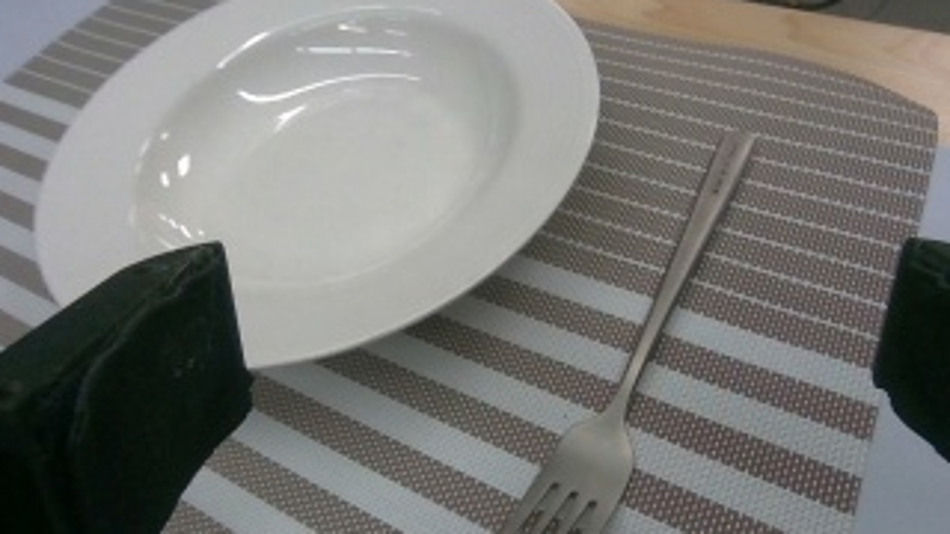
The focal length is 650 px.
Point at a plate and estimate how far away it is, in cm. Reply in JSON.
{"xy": [316, 143], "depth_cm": 27.8}
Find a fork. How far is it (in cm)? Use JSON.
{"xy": [666, 286], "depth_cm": 21.6}
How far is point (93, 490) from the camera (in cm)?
6.1
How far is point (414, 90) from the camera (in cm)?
28.3
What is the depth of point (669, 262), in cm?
22.3
